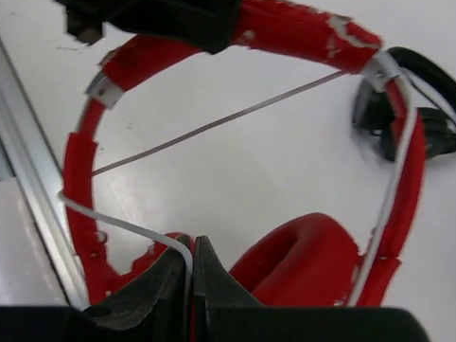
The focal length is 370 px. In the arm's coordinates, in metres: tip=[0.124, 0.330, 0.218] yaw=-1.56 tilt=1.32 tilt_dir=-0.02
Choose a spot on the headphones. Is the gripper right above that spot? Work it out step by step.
Headphones: at (448, 136)
Going straight down, the gripper lands at: (173, 314)
Error right in the image: about 0.276 m
Error up in the image: about 0.176 m
Image right, in the arm's axes = (cos(yaw), sin(yaw)) = (cos(-1.56), sin(-1.56)) = (0.011, -1.000)
Image up, in the arm's axes = (-sin(yaw), cos(yaw)) = (1.000, 0.011)
Move = error right * image right + error up * image up = 0.276 * (0.011, -1.000) + 0.176 * (1.000, 0.011) = (0.179, -0.274) m
New position = tip + move = (0.124, 0.330) + (0.179, -0.274) = (0.303, 0.056) m
Length of the move = sqrt(0.179^2 + (-0.274)^2) = 0.327 m
Lined up (within 0.02 m)? 0.327 >= 0.02, so no
